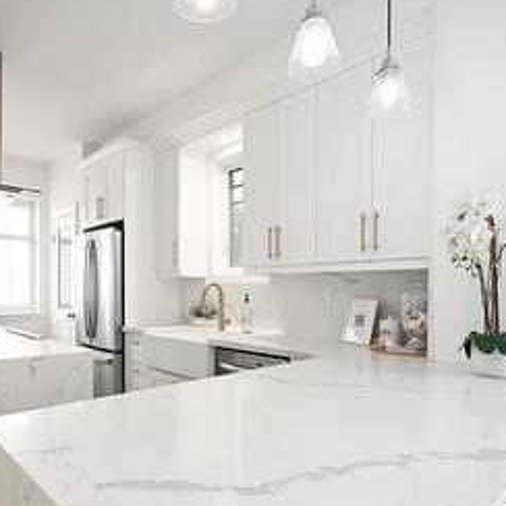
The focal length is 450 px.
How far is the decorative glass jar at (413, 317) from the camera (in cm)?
223.0
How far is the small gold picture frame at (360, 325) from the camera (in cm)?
246.4
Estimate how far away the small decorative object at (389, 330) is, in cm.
229.9
